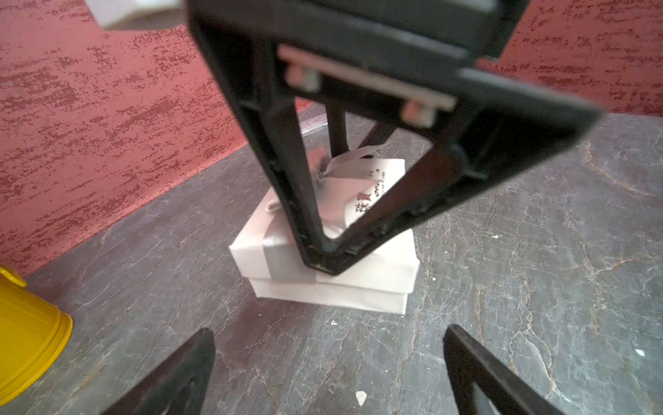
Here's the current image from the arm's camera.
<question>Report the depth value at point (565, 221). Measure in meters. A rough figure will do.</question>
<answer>0.27 m</answer>
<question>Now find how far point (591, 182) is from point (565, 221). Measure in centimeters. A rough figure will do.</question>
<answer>9 cm</answer>
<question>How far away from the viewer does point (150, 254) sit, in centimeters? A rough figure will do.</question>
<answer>34 cm</answer>
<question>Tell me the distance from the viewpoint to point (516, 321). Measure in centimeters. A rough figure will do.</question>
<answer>21 cm</answer>
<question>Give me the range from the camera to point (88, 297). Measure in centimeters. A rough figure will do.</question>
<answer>30 cm</answer>
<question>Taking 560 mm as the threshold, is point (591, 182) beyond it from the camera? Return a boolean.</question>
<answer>False</answer>
